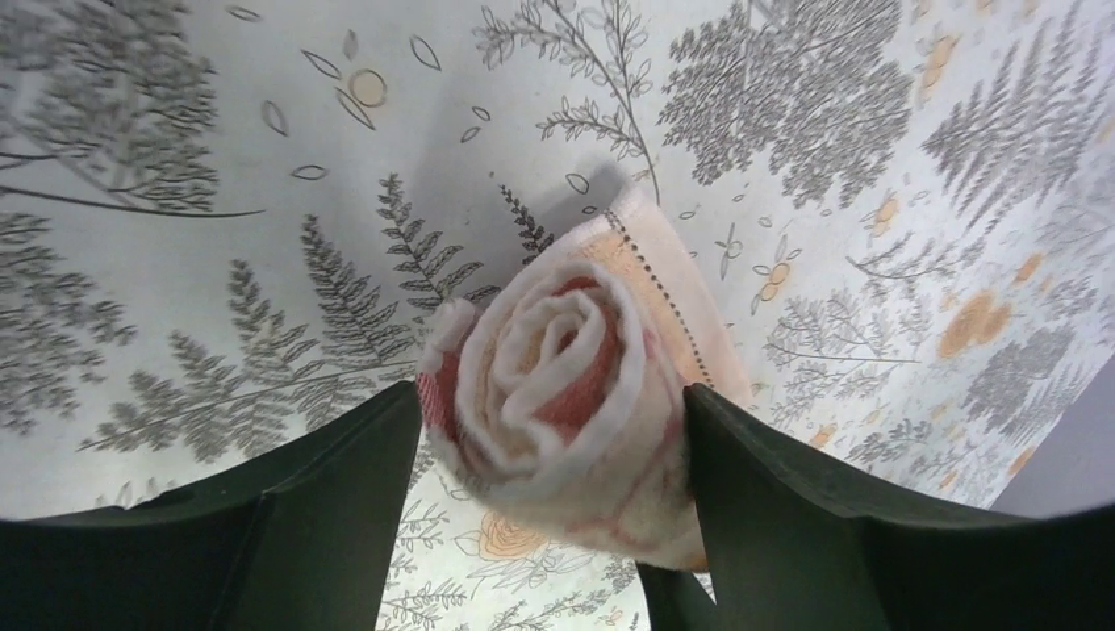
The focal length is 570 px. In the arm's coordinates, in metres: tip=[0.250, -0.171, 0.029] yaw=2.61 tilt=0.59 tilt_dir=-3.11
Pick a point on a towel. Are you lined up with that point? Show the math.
Towel: pixel (555, 373)
Going straight down, the gripper lands at: (508, 345)
Offset right in the image ≈ -0.008 m, ignoring height (the point only appears right of the landing spot because of the viewpoint)
Offset up in the image ≈ 0.021 m, ignoring height (the point only appears below the landing spot because of the viewpoint)
Image right, in the arm's axes = (cos(yaw), sin(yaw)) = (cos(2.61), sin(2.61)) = (-0.862, 0.507)
Image up, in the arm's axes = (-sin(yaw), cos(yaw)) = (-0.507, -0.862)
Move = offset right * image right + offset up * image up = -0.008 * (-0.862, 0.507) + 0.021 * (-0.507, -0.862) = (-0.004, -0.022) m
Goal = tip + move = (0.250, -0.171) + (-0.004, -0.022) = (0.246, -0.193) m
Distance to move = sqrt((-0.004)^2 + (-0.022)^2) = 0.022 m
Lined up (within 0.02 m)? 0.022 >= 0.02, so no
